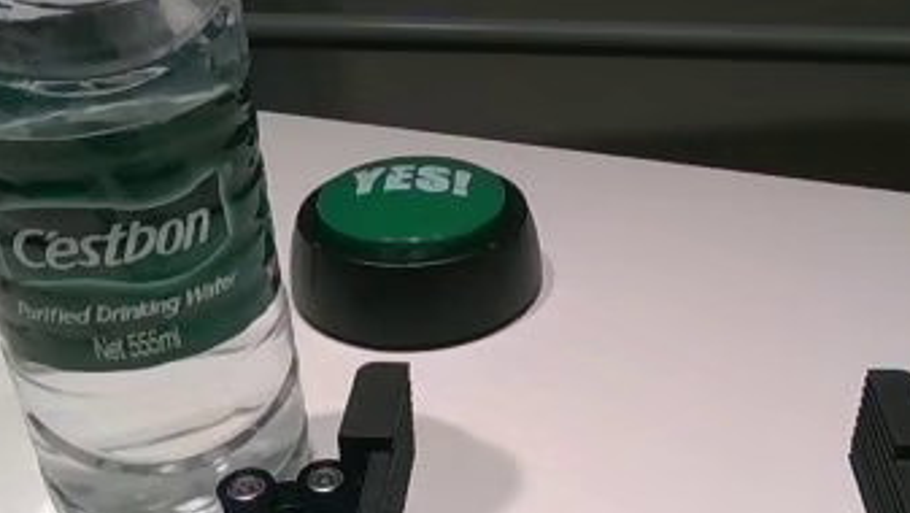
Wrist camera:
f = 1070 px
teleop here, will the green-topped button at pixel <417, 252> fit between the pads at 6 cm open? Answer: No
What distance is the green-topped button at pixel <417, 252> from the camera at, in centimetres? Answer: 33.7 cm
